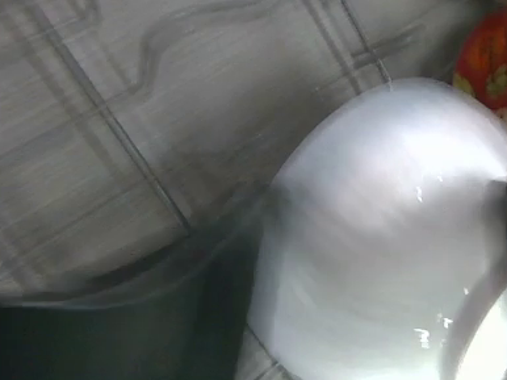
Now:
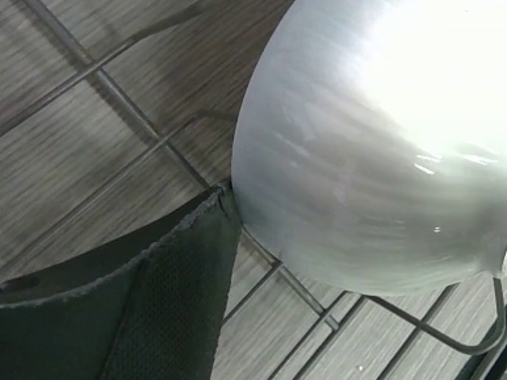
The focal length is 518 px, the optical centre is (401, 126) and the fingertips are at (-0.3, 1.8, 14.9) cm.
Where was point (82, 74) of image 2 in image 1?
[142, 182]
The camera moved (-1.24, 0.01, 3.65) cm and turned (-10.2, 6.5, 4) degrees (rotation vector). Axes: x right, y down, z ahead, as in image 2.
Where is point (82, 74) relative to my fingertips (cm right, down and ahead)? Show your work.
Same point in image 1: (142, 182)
Lens distortion: too large to triangulate
Depth by eye ≈ 16.4 cm
Right of the camera ≈ -10.3 cm
Down from the camera ≈ -1.7 cm
From the fingertips = (right, down, depth) - fingertips = (-10.3, -1.7, 16.4) - (-0.3, 1.8, 14.9) = (-10.0, -3.5, 1.5) cm
Between the fingers? no
